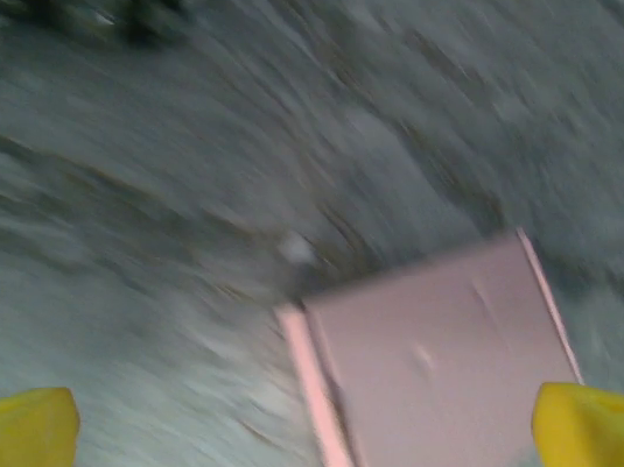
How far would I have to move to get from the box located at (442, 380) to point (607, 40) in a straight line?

approximately 55.7 cm

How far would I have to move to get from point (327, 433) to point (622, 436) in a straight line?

approximately 20.8 cm

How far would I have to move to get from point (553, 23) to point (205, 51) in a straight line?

approximately 44.6 cm

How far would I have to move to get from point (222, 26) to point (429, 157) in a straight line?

approximately 18.9 cm

